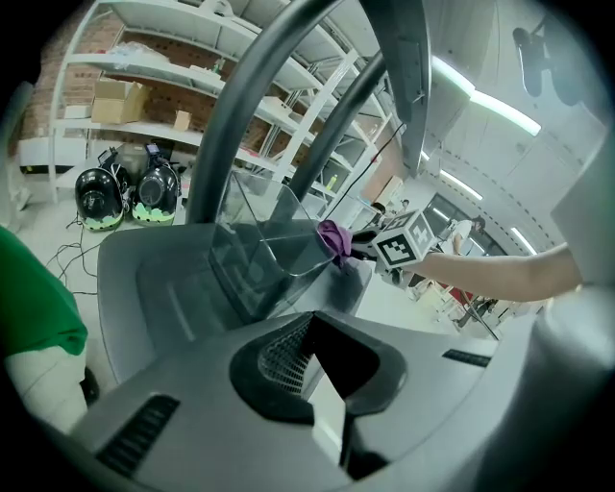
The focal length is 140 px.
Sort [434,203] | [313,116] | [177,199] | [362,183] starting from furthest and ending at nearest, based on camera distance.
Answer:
1. [434,203]
2. [362,183]
3. [313,116]
4. [177,199]

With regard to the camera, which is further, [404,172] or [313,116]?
[404,172]

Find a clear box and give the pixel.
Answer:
[270, 240]

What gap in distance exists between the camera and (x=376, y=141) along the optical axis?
2476mm

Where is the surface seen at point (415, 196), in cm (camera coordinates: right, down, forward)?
(369.0, -162.9, 427.1)

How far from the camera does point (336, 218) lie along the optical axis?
8.241 feet

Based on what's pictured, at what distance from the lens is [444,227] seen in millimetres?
3775

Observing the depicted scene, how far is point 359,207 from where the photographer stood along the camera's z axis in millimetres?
2752

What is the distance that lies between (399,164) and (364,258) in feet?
15.300

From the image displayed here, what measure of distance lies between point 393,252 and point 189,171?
1.657 meters

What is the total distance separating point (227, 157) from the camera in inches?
5.86

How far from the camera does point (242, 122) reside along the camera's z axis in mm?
131

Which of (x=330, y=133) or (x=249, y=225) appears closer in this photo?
(x=249, y=225)

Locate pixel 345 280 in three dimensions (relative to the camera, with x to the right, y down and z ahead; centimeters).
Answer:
(7.3, 7.5, 28.6)

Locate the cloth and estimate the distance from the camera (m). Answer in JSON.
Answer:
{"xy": [334, 240], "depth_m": 0.325}

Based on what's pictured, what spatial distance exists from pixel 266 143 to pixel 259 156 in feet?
1.394

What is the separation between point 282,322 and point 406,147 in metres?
0.610

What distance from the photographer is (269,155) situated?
1634 millimetres

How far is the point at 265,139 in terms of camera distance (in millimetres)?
1459
